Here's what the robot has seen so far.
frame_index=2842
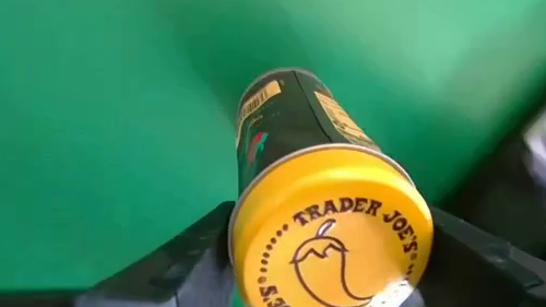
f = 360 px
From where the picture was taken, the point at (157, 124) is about 7.5 in away.
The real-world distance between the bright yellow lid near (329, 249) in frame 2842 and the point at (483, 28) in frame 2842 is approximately 6.3 in.
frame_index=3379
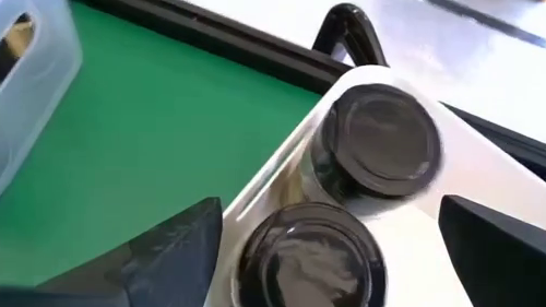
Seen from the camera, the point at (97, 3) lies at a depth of 10.4 in.
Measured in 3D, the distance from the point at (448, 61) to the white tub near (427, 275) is 55.4 in.
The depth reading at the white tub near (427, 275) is 8.7 in.
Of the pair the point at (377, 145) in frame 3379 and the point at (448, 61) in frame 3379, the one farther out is the point at (448, 61) in frame 3379.
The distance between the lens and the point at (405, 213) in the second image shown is 9.3 in.
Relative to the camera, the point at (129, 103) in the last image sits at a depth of 9.6 in.
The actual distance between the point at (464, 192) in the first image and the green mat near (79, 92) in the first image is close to 8.8 in.
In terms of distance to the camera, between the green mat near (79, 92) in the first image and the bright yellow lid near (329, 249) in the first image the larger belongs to the green mat.
